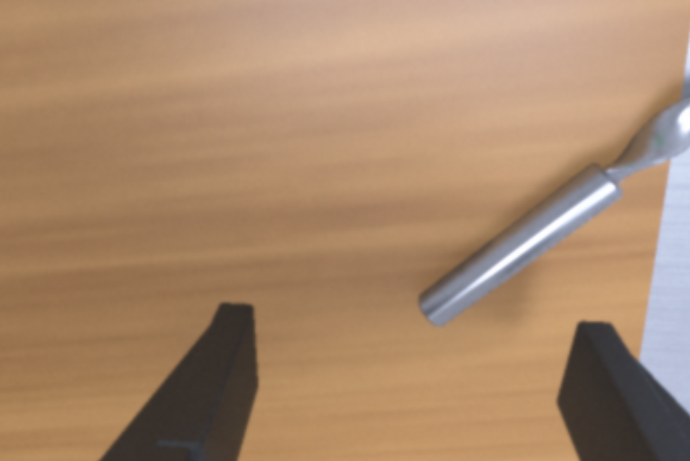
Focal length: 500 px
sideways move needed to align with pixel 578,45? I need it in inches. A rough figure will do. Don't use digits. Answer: right by one inch
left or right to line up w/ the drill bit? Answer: right
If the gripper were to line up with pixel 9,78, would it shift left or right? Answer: left
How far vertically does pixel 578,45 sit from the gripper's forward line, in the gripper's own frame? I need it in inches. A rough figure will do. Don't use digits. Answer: up by two inches
